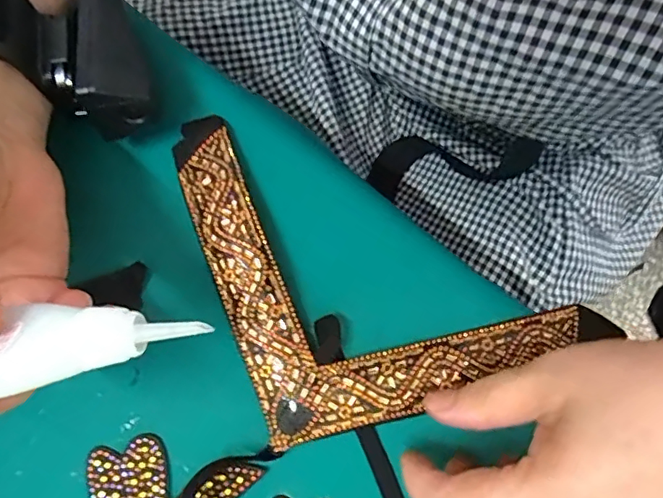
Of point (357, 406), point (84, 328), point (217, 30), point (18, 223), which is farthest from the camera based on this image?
point (217, 30)

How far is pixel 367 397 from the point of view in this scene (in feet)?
0.740

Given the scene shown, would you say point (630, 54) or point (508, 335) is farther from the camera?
point (508, 335)

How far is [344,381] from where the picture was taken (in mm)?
228

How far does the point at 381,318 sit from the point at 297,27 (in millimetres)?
285

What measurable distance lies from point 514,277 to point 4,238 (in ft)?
1.027

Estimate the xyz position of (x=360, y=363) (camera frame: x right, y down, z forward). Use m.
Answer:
(0.013, 0.051, 0.230)

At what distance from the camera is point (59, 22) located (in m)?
0.227

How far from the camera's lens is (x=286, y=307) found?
232 millimetres

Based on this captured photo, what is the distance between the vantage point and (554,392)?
17.8 centimetres

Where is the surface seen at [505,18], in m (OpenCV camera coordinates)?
(0.070, -0.093, 0.209)

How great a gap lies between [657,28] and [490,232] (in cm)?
21.5

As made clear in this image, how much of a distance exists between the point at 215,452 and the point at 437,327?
115 mm

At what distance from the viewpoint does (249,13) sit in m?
0.407

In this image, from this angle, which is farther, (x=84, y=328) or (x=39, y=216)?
(x=39, y=216)

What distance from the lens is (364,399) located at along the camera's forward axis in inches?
8.88

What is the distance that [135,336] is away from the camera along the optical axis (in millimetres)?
143

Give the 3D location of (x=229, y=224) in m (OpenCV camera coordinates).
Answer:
(-0.047, -0.011, 0.237)

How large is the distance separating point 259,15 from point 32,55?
0.758 ft

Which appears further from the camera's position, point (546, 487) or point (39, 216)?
point (39, 216)

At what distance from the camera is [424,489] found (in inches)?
7.59

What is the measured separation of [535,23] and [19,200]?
212mm

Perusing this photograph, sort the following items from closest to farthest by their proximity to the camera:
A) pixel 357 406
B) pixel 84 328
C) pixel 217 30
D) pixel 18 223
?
pixel 84 328 → pixel 18 223 → pixel 357 406 → pixel 217 30
